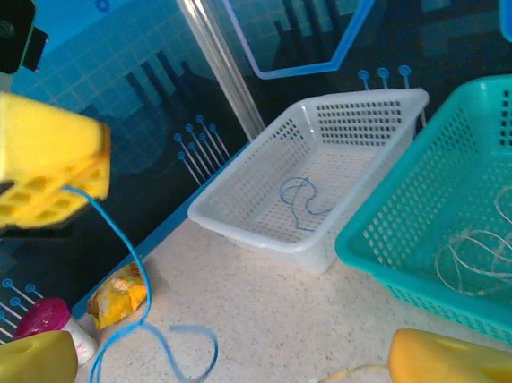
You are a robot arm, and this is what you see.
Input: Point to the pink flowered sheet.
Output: no pink flowered sheet in view
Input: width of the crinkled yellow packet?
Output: about 10.9 centimetres
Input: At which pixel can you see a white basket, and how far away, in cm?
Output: (315, 192), 62.1 centimetres
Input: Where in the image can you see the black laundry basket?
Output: not found
